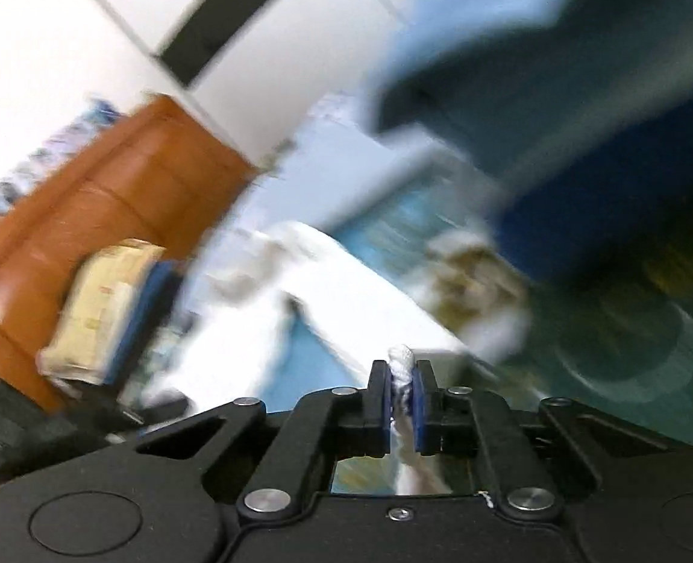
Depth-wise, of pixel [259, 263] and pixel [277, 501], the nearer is pixel [277, 501].
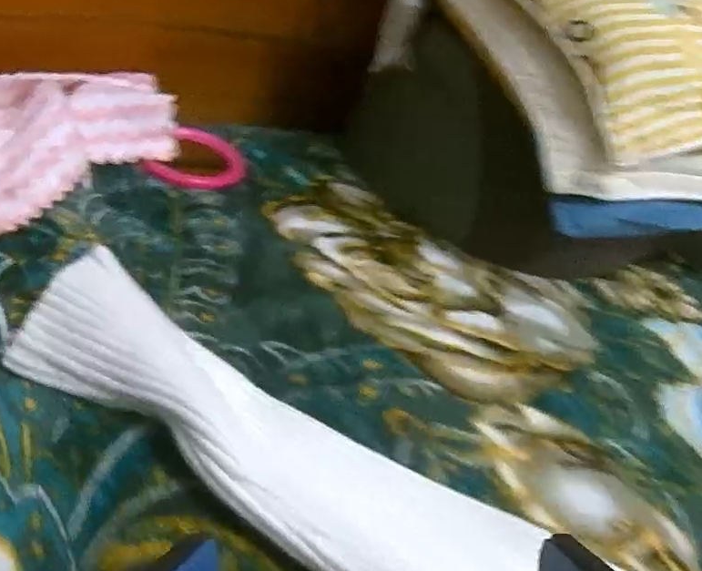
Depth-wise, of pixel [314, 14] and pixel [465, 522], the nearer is pixel [465, 522].
